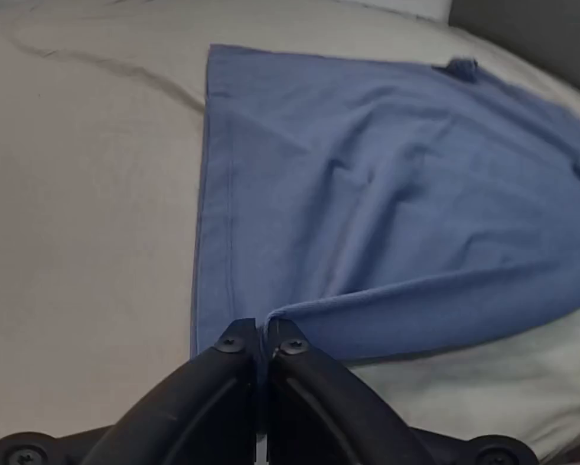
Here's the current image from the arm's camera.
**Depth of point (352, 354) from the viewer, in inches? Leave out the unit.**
6.4

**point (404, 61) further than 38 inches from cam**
No

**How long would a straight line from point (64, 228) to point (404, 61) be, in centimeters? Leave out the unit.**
60.1

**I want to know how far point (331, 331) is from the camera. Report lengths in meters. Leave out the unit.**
0.162

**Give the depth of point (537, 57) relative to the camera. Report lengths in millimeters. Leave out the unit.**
869

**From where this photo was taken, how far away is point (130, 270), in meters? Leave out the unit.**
0.169

